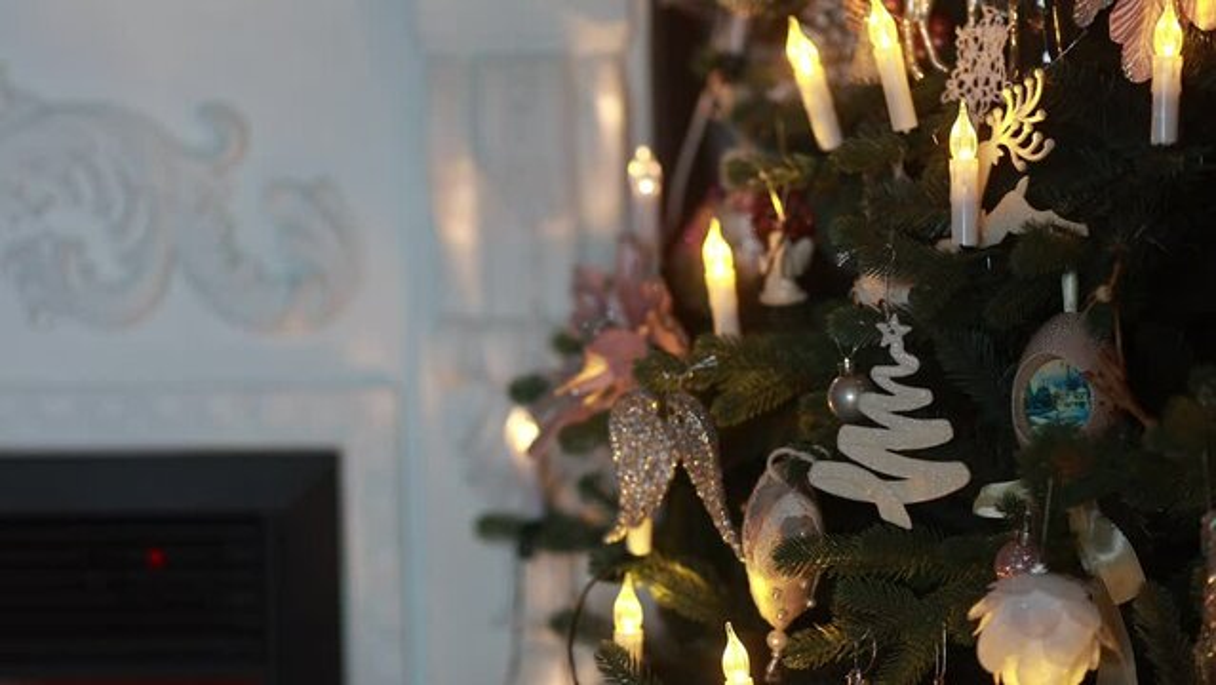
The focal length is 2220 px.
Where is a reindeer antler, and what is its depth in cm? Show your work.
Pixel: (1017, 128)
Opposite edges: (982, 187), (1039, 69)
Apparent span = sqrt((1039 - 982)^2 + (187 - 69)^2) = 131 px
Real span ≈ 8.3 cm
Depth = focal length * real span / apparent span = 2220 * 8.3 / 131 = 140.7 cm
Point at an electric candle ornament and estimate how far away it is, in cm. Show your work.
Pixel: (963, 181)
Opposite edges: (963, 101), (967, 246)
Apparent span = sqrt((967 - 963)^2 + (246 - 101)^2) = 145 px
Real span ≈ 8.9 cm
Depth = focal length * real span / apparent span = 2220 * 8.9 / 145 = 136.3 cm
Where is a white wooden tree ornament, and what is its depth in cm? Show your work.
Pixel: (889, 442)
Opposite edges: (885, 520), (897, 316)
Apparent span = sqrt((897 - 885)^2 + (520 - 316)^2) = 204 px
Real span ≈ 12.9 cm
Depth = focal length * real span / apparent span = 2220 * 12.9 / 204 = 140.4 cm
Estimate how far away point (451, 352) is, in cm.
191.2
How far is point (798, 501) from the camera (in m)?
1.447
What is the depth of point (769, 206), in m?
1.642
